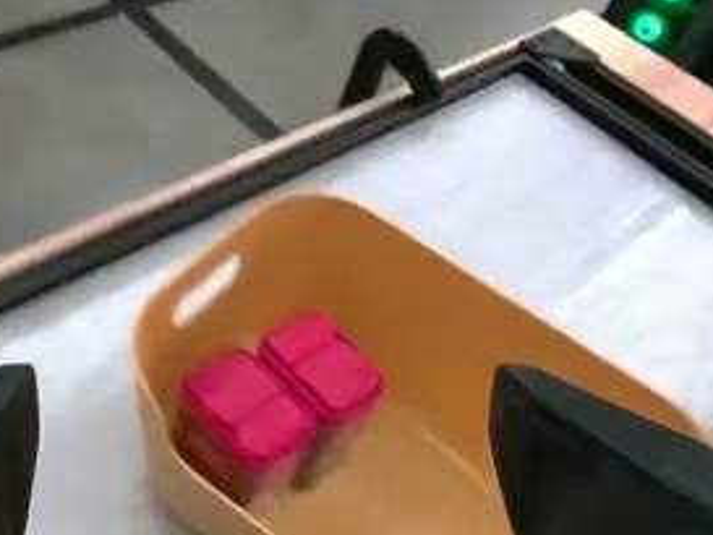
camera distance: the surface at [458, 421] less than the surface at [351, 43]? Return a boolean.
true

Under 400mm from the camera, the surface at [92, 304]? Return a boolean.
false

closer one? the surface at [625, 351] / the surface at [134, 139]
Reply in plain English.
The surface at [625, 351] and the surface at [134, 139] differ in depth, and the closer of them is the surface at [625, 351].

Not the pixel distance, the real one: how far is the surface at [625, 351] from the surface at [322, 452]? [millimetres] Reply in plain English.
The distance from the surface at [625, 351] to the surface at [322, 452] is 288mm.

